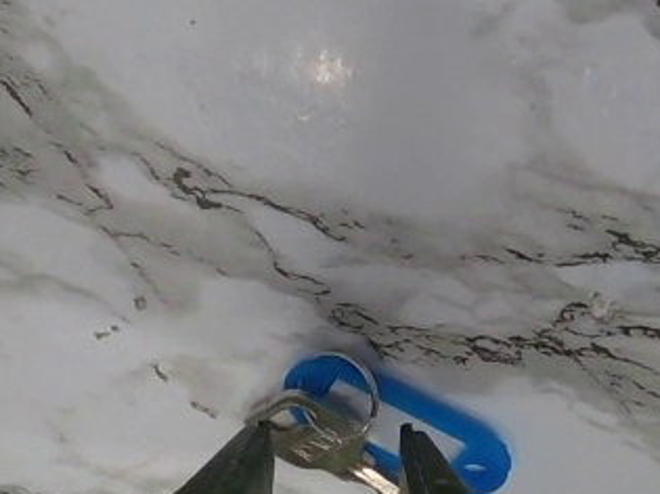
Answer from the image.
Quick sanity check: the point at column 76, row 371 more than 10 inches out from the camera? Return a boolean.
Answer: false
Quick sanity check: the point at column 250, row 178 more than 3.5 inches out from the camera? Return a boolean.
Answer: true
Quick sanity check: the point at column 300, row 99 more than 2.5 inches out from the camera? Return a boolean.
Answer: true
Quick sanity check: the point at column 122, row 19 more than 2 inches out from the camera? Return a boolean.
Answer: true
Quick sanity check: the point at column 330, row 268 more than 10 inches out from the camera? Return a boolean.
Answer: false
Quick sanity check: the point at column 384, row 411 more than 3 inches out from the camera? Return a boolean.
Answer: true
